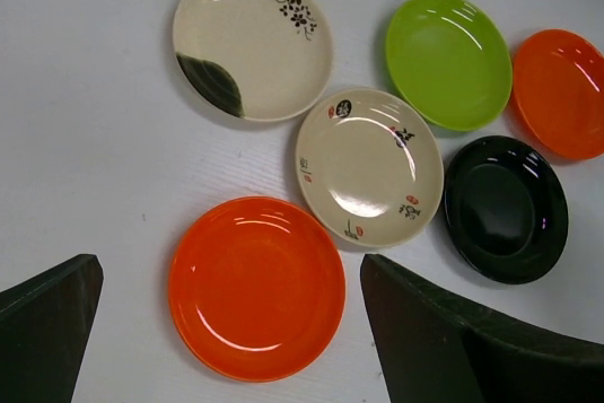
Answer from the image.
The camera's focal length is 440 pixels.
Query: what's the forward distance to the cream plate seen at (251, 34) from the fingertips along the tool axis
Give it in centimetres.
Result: Estimated 30.9 cm.
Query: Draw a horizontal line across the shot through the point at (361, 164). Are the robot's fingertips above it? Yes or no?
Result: No.
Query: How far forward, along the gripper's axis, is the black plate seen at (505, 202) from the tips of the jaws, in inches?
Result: The black plate seen at (505, 202): 8.3 in.
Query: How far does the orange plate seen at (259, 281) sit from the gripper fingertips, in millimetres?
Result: Distance is 226 mm.
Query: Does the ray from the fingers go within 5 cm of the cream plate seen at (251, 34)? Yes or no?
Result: No.
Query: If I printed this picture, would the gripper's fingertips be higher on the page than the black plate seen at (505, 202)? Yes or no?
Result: No.
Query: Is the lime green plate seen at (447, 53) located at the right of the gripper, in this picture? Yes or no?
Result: Yes.
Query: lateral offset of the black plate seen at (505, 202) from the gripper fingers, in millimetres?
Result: 272 mm to the right, approximately.
